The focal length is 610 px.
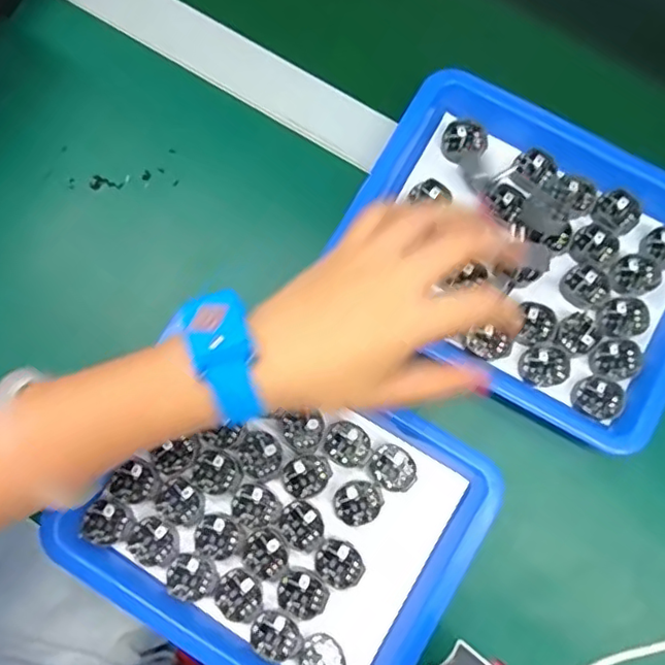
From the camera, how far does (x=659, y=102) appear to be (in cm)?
148.0

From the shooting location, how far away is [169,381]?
28.5 cm

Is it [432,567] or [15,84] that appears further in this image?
[15,84]

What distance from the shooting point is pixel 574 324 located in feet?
1.226

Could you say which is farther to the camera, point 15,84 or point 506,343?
point 15,84

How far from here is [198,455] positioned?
14.25 inches

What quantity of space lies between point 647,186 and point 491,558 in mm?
256

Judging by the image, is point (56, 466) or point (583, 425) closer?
point (56, 466)

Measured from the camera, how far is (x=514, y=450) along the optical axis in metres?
0.394

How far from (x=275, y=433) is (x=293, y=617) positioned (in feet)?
0.339

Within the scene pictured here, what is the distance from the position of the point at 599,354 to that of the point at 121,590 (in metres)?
0.316

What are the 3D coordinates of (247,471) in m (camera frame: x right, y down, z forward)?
(-0.050, 0.082, 0.361)

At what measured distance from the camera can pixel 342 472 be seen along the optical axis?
1.183 feet

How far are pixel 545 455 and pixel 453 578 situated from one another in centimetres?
10.6

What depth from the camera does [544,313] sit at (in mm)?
374

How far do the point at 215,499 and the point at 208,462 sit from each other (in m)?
0.022

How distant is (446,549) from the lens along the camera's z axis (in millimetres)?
349

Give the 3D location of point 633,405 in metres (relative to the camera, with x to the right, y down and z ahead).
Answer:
(0.179, 0.044, 0.362)

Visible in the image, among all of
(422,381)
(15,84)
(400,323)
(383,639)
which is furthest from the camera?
(15,84)

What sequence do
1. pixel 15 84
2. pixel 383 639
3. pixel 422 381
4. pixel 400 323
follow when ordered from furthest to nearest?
pixel 15 84, pixel 383 639, pixel 422 381, pixel 400 323

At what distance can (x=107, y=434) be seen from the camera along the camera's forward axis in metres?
0.278

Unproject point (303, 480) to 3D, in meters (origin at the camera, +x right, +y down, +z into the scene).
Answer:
(-0.017, 0.088, 0.359)

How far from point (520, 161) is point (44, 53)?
354 mm
